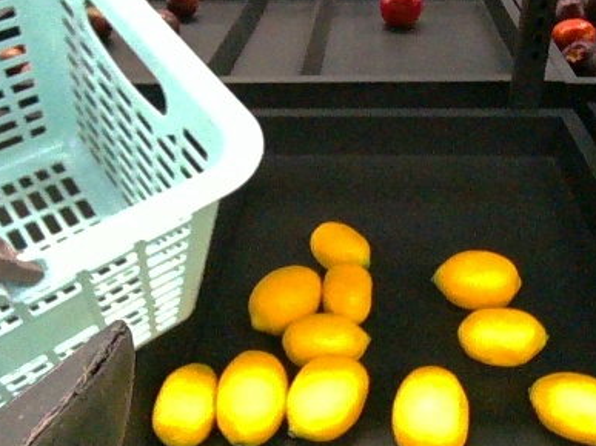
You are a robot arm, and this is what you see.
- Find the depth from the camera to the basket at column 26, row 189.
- 19.8 inches
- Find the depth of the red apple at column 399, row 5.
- 52.1 inches
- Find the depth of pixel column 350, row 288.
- 25.6 inches
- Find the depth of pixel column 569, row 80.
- 36.5 inches
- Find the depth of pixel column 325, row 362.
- 22.2 inches
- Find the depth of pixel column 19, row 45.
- 18.3 inches
